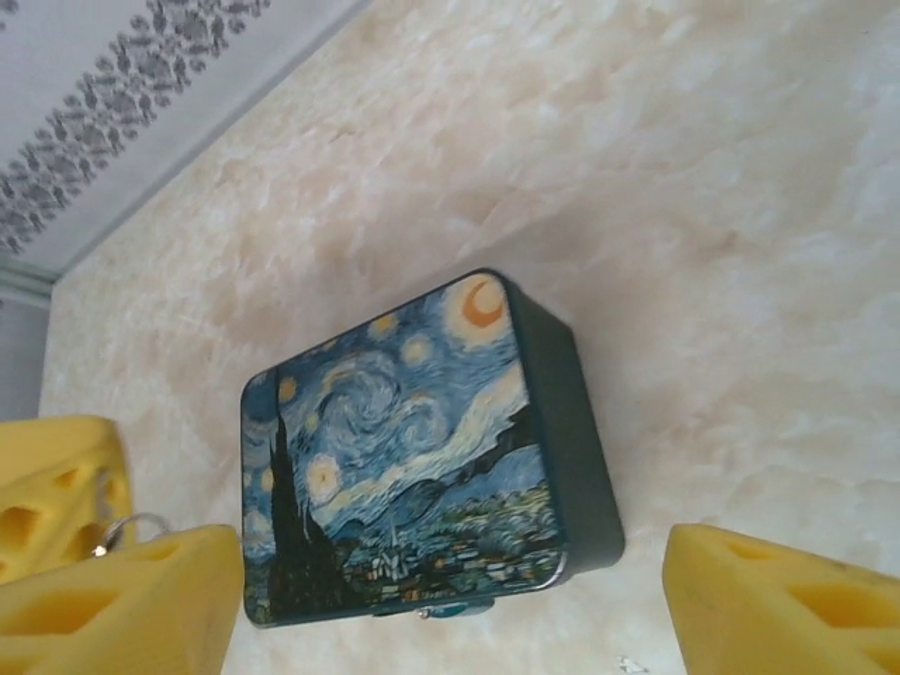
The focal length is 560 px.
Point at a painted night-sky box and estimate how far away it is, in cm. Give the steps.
Pixel: (395, 477)
Endpoints: (354, 329), (409, 602)
Size in the image = √((409 - 354)² + (602 - 329)²) = 278 px
Real size ≈ 12.5 cm
Distance from the camera = focal length · real size / size in the image = 560 · 12.5 / 278 = 25.2 cm
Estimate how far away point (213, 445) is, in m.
0.438
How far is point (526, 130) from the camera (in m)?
0.338
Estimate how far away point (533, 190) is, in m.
0.325
